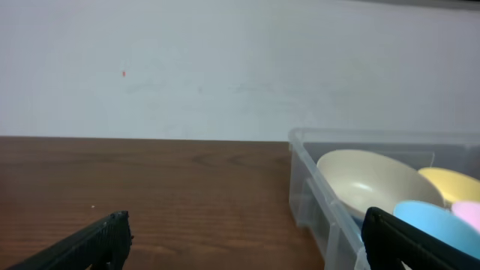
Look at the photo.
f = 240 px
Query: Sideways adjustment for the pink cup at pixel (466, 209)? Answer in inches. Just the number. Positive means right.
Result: 10.8
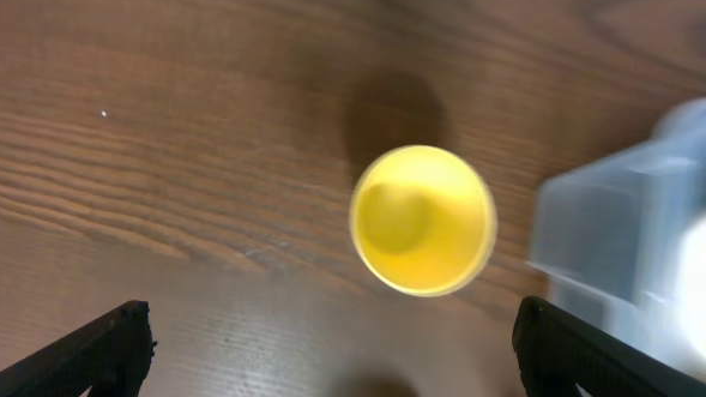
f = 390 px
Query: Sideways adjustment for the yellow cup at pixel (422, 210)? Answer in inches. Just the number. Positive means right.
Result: 2.8
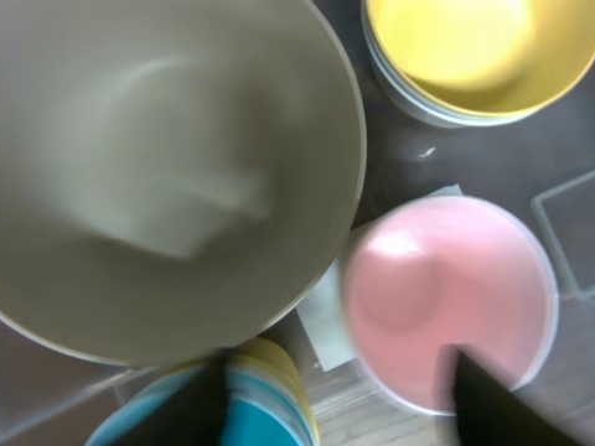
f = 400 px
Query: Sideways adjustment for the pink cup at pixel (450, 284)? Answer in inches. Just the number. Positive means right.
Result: 2.8
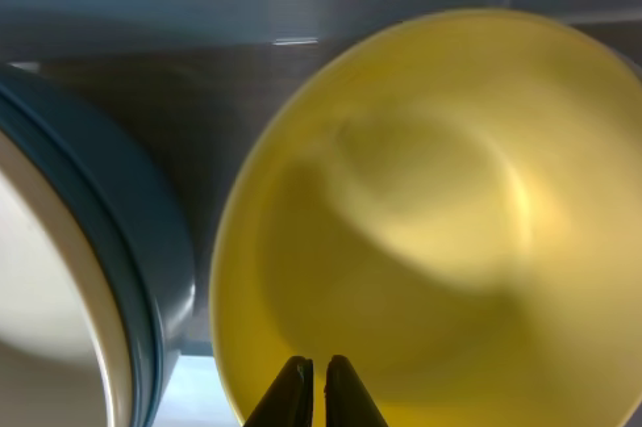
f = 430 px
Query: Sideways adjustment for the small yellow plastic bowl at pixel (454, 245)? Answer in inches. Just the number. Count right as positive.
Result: 2.0
